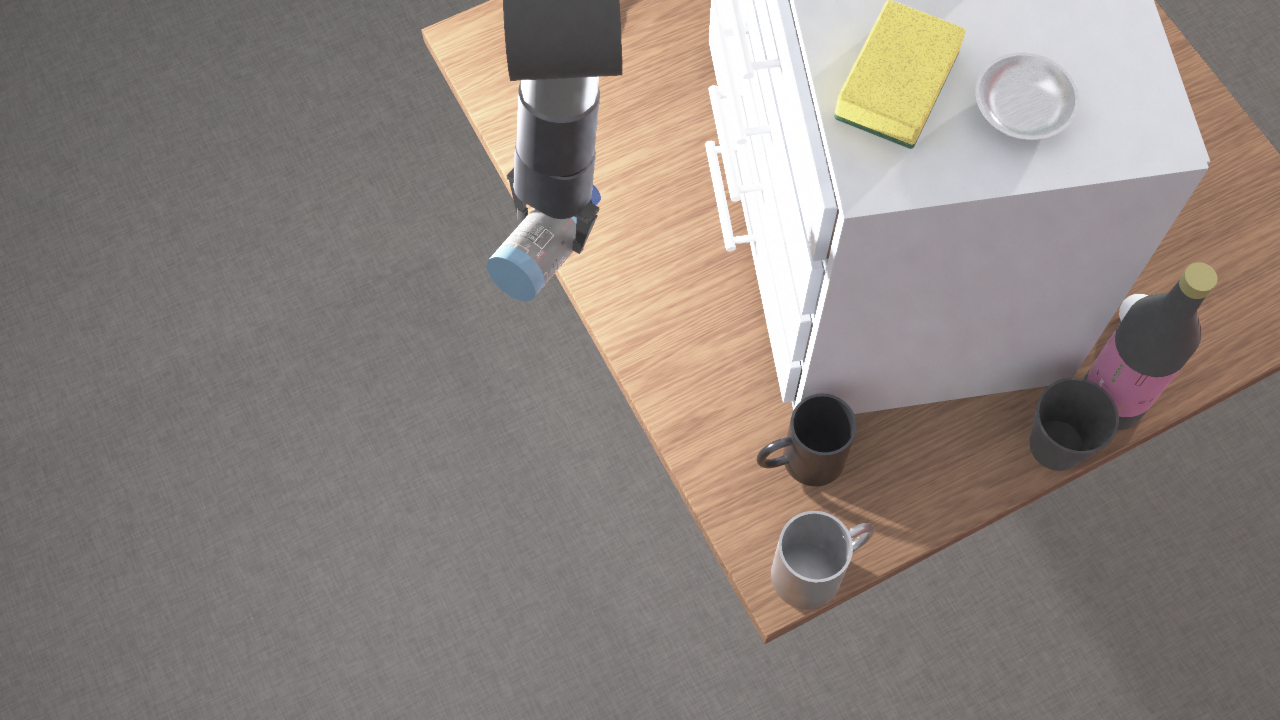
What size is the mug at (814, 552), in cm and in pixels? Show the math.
Actual size ≈ 10.3 cm
Opposite edges: (784, 600), (836, 518)
Size in the image = √((836 - 784)² + (600 - 518)²) = 97 px
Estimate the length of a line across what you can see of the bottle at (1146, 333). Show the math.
Actual size ≈ 7.4 cm
Opposite edges: (1124, 316), (1184, 363)
Size in the image = √((1184 - 1124)² + (363 - 316)²) = 76 px
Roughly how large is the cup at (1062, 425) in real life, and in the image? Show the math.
Actual size ≈ 9.8 cm
Opposite edges: (1030, 446), (1109, 395)
Size in the image = √((1109 - 1030)² + (446 - 395)²) = 94 px
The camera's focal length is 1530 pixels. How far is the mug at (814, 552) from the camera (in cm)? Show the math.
Distance from the camera = focal length · actual size / size in the image = 1530 · 10.3 / 97 = 162.5 cm
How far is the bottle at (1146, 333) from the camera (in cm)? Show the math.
Distance from the camera = focal length · actual size / size in the image = 1530 · 7.4 / 76 = 149.0 cm
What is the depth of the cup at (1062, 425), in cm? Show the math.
Distance from the camera = focal length · actual size / size in the image = 1530 · 9.8 / 94 = 159.5 cm
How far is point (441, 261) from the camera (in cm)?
277.1
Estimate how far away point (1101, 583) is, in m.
2.52
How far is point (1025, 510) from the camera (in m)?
2.58
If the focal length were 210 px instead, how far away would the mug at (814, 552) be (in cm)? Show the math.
Distance from the camera = focal length · actual size / size in the image = 210 · 10.3 / 97 = 22.3 cm
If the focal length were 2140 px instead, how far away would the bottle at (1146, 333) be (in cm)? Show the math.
Distance from the camera = focal length · actual size / size in the image = 2140 · 7.4 / 76 = 208.4 cm
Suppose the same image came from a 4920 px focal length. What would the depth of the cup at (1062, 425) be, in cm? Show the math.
Distance from the camera = focal length · actual size / size in the image = 4920 · 9.8 / 94 = 512.9 cm
